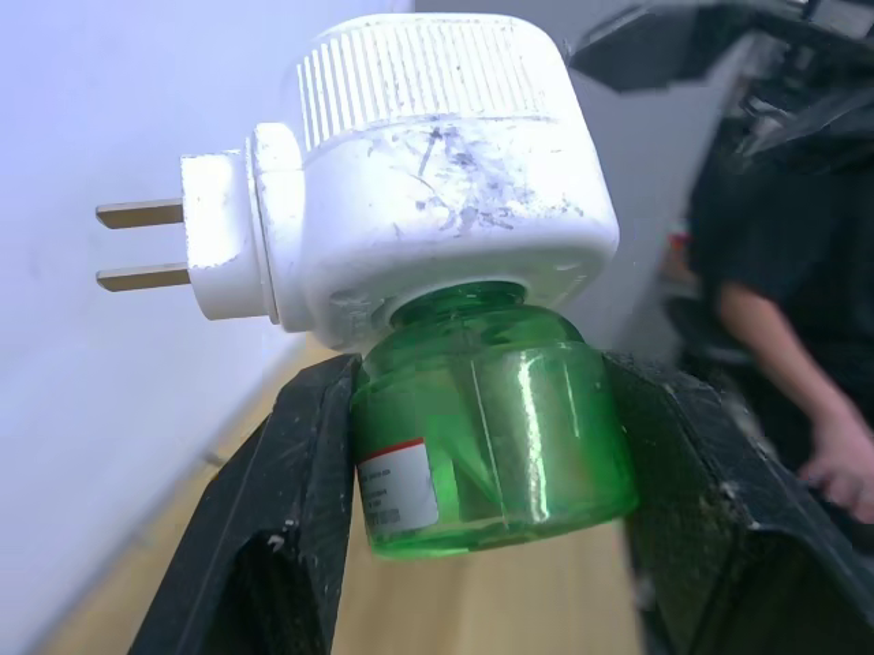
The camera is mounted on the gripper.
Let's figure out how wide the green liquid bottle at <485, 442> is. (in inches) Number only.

1.6

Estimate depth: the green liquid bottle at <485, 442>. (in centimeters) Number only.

7.4

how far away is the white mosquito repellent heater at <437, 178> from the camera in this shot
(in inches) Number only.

3.1

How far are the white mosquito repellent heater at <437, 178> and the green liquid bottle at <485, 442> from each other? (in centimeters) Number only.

3.9

